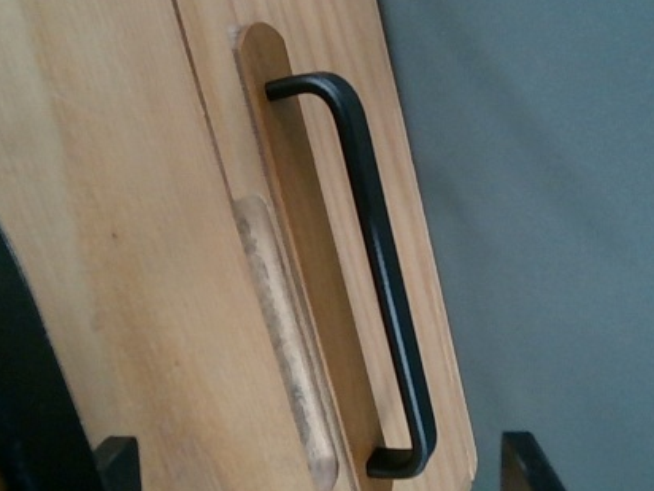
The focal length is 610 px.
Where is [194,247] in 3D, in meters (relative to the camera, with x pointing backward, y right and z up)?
(-0.186, -0.040, 0.000)

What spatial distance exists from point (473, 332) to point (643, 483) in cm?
12.9

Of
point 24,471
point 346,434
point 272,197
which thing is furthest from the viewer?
point 346,434

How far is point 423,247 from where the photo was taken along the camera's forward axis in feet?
1.153

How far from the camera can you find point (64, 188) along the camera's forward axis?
0.148 m

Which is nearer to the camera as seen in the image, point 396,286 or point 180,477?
point 180,477

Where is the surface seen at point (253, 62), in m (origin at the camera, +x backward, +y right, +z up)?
(-0.219, -0.026, 0.065)

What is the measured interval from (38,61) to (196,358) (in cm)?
9.0

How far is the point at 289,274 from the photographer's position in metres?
0.229

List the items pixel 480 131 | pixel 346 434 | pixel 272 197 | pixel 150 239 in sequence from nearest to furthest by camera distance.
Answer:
pixel 150 239, pixel 272 197, pixel 346 434, pixel 480 131

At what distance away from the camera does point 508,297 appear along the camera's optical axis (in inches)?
13.79

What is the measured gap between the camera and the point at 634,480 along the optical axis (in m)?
0.350

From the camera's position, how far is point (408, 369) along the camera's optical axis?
0.235 meters

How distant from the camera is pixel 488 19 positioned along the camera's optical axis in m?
0.305

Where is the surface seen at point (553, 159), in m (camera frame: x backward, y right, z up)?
(-0.312, 0.118, 0.045)

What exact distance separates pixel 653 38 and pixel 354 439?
225 millimetres

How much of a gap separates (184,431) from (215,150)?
0.285 feet

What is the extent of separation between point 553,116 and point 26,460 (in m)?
0.282

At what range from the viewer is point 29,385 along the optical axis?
98 millimetres

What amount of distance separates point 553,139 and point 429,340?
0.421 feet

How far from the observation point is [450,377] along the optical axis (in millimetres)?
367

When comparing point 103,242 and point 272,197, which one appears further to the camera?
point 272,197
